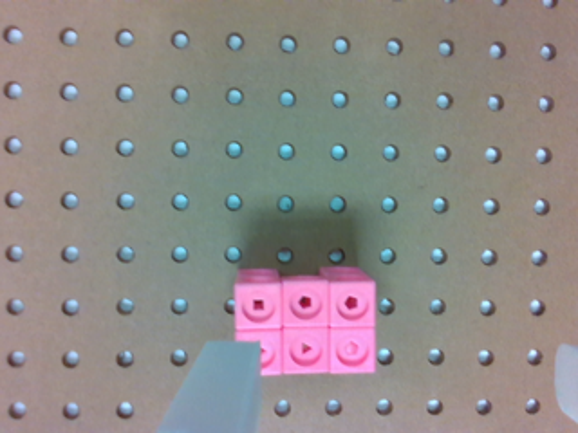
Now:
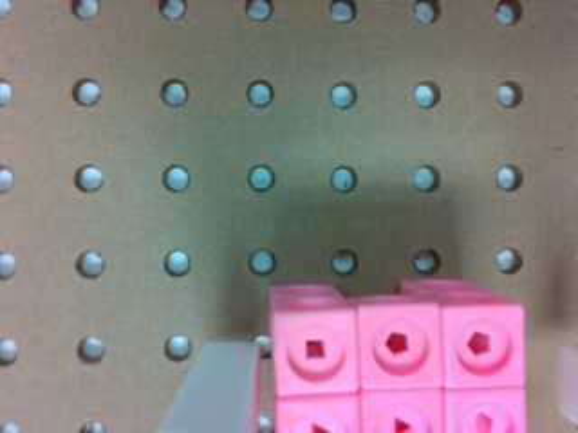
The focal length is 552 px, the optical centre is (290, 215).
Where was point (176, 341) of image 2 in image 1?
[178, 302]
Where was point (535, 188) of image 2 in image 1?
[405, 211]
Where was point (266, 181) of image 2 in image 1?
[237, 203]
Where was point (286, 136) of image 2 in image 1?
[249, 176]
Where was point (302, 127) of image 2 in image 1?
[259, 170]
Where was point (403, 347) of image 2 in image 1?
[308, 304]
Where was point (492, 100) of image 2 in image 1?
[379, 156]
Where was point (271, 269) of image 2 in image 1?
[239, 259]
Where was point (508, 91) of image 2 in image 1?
[391, 149]
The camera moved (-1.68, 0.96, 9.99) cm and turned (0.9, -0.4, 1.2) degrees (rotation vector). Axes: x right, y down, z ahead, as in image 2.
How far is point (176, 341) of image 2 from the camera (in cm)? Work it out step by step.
In image 1: (178, 302)
Lens distortion: small
Corrected for the turn = (178, 302) rotated by (-0.9, 0.4, -1.2) degrees = (184, 313)
Disparity in y = 313 − 341 = -28 px
Pixels from centre = 313 − 215 = 98 px
Depth = (focal length × move down − pixels from centre × move ahead) ÷ disparity = (552 × 0.96 − 98 × 9.99) ÷ (-28) = (529.92 − 979.02) ÷ (-28) = -449.1 ÷ (-28) = 16.0 cm
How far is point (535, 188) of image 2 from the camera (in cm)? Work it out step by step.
In image 1: (405, 211)
Lens distortion: small
Corrected for the turn = (405, 211) rotated by (-0.9, 0.4, -1.2) degrees = (409, 217)
Disparity in x = 409 − 535 = -126 px
Pixels from centre = 409 − 290 = 119 px
Depth = (focal length × move right − pixels from centre × move ahead) ÷ disparity = (552 × (-1.68) − 119 × 9.99) ÷ (-126) = (-927.36 − 1188.81) ÷ (-126) = -2116.17 ÷ (-126) = 16.8 cm
